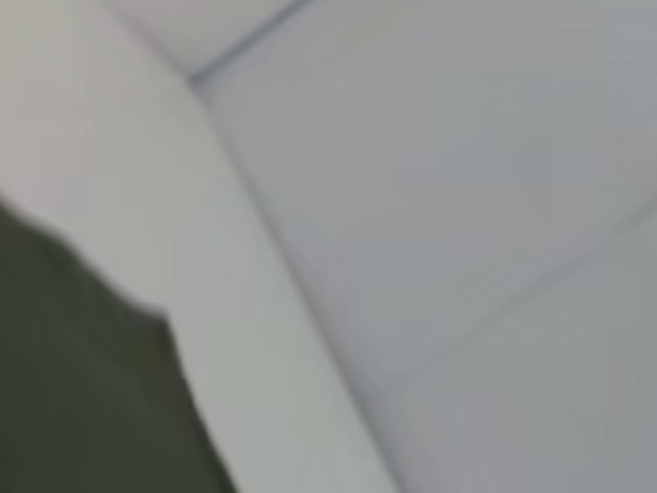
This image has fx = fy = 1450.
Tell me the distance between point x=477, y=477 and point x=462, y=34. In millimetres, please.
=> It comes to 429 mm.
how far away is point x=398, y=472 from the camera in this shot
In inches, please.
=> The depth is 46.1 in.
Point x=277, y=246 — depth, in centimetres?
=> The camera is 132.7 cm from point x=277, y=246.
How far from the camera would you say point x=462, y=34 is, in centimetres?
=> The depth is 134.1 cm.
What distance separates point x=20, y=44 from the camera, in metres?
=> Roughly 0.951 m.
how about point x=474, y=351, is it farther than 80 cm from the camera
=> yes
